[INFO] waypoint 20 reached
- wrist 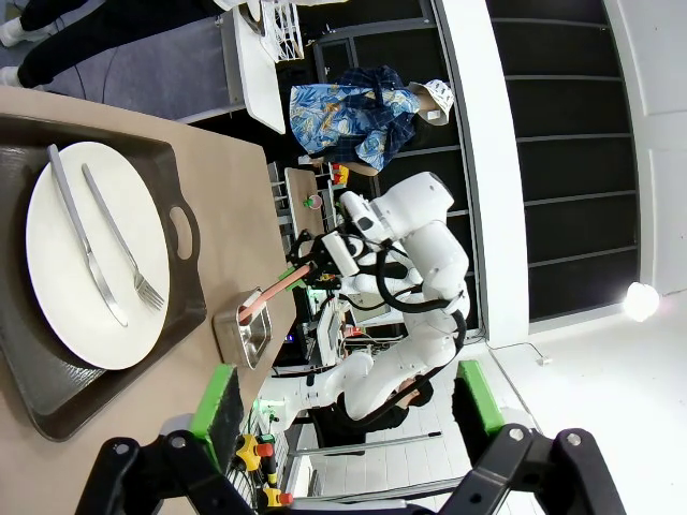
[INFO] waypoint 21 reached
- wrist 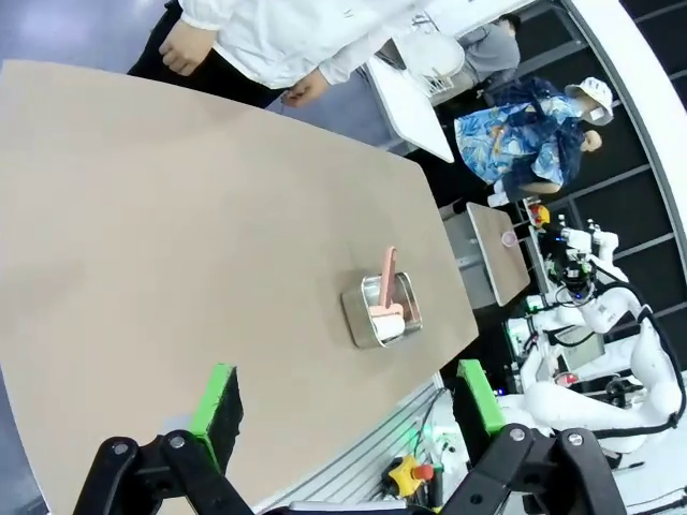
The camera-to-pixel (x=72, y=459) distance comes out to 0.26 meters.
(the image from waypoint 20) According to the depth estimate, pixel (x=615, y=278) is 4.89 meters from the camera.
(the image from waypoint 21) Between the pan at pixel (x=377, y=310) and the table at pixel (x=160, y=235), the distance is 0.37 meters.
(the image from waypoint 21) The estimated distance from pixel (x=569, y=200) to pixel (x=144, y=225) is 4.69 meters.
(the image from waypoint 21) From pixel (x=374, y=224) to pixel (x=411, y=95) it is 0.96 meters.
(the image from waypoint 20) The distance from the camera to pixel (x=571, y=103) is 4.27 meters.
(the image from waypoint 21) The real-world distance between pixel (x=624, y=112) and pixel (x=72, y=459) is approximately 5.12 meters.
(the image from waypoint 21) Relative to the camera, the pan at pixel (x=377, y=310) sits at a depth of 0.65 meters.
